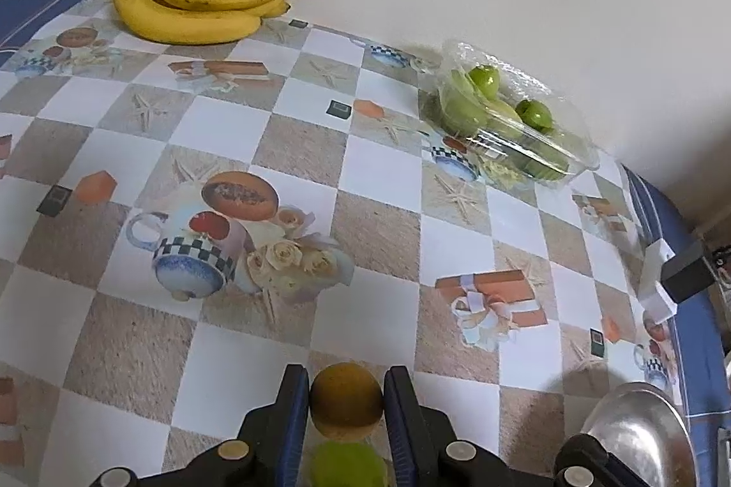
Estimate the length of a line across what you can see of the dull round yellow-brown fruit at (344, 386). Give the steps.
Real size ~ 2.2 cm
Opposite edges: (343, 362), (348, 429)
Apparent size = sqrt((348 - 343)**2 + (429 - 362)**2) = 67 px
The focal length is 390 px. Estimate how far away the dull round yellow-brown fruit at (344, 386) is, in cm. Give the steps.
Distance from the camera = focal length * real size / apparent size = 390 * 2.2 / 67 = 12.8 cm
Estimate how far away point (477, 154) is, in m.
0.366
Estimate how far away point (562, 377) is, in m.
0.270
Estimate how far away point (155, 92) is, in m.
0.285
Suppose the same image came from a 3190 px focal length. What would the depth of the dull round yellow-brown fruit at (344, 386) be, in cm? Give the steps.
Distance from the camera = focal length * real size / apparent size = 3190 * 2.2 / 67 = 104.7 cm
